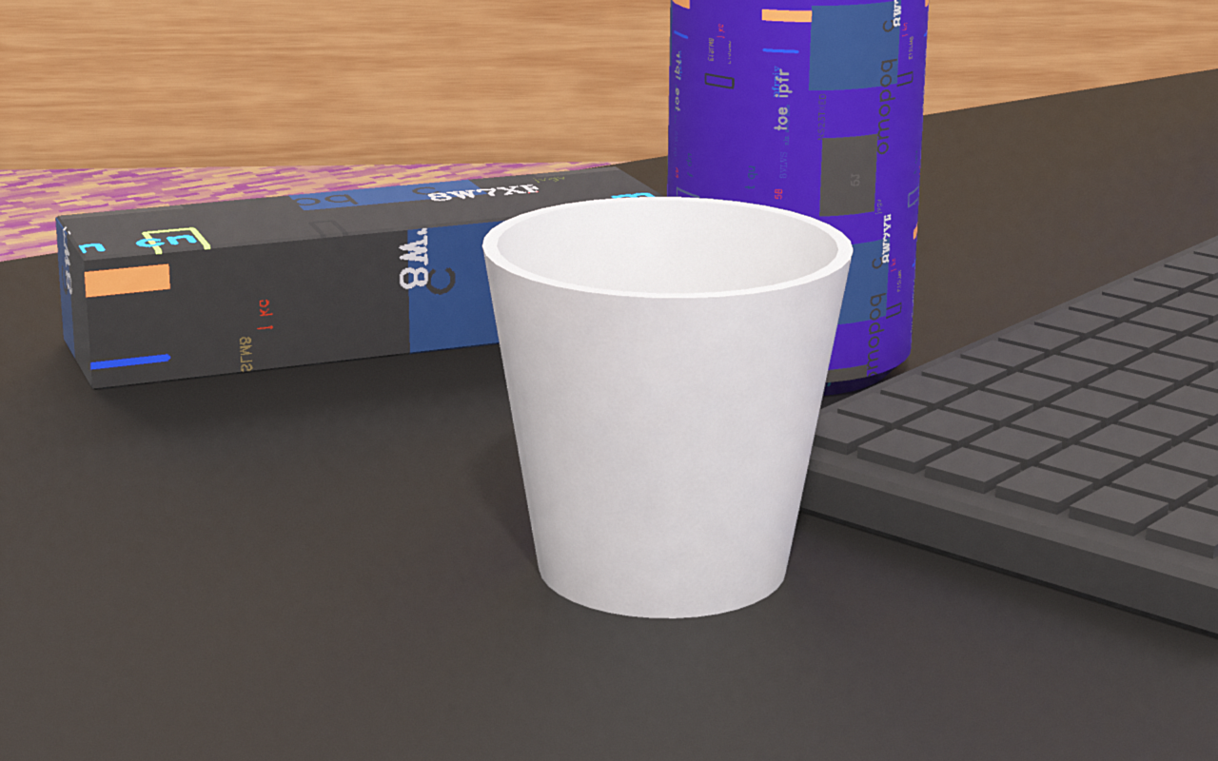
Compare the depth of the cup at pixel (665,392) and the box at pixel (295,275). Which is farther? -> The box.
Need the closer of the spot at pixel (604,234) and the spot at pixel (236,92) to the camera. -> The spot at pixel (604,234).
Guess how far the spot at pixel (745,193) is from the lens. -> About 24.7 in.
